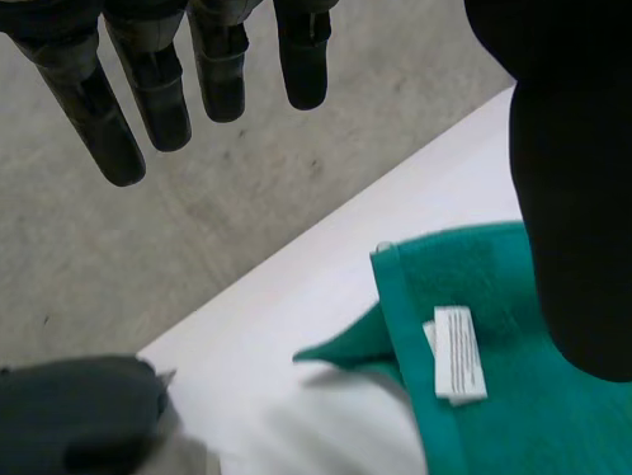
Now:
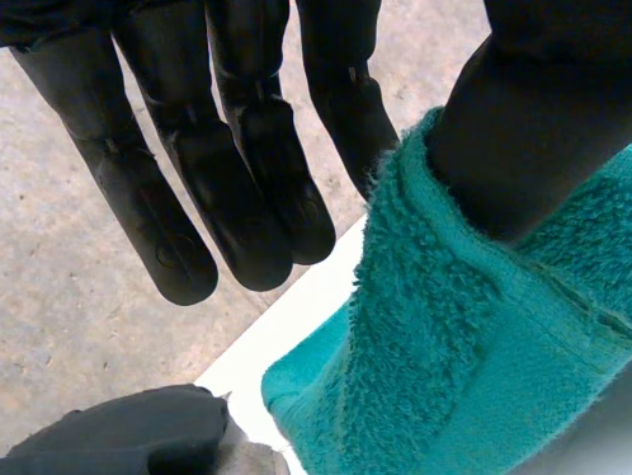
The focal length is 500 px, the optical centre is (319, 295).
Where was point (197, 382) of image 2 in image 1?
[141, 354]
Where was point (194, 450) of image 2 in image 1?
[121, 440]
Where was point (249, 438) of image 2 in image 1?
[185, 429]
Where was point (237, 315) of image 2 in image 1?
[195, 288]
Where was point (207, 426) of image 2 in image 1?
[139, 414]
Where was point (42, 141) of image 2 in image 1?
[6, 69]
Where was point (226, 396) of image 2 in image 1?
[168, 377]
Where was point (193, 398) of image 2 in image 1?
[130, 378]
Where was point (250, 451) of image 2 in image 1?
[183, 445]
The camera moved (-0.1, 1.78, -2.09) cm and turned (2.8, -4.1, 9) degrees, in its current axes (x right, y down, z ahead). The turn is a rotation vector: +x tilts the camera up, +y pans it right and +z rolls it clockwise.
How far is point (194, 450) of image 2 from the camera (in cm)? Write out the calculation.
Match in image 1: (121, 440)
Lens distortion: small
With the camera's turn undone = (121, 440) rotated by (-2.8, 4.1, -9) degrees = (185, 489)
Parallax in y = 489 − 450 = 39 px
Pixels from centre = 489 − 295 = 194 px
Depth = (focal length × move down − pixels from centre × move ahead) / parallax = (500 × 1.78 − 194 × (-2.09)) / 39 = (890 − (-405.46)) / 39 = 1295.46 / 39 = 33.2 cm
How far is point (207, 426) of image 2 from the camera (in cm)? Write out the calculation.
Match in image 1: (139, 414)
Lens distortion: small
With the camera's turn undone = (139, 414) rotated by (-2.8, 4.1, -9) degrees = (198, 461)
Parallax in y = 461 − 426 = 35 px
Pixels from centre = 461 − 295 = 166 px
Depth = (focal length × move down − pixels from centre × move ahead) / parallax = (500 × 1.78 − 166 × (-2.09)) / 35 = (890 − (-346.94)) / 35 = 1236.94 / 35 = 35.3 cm
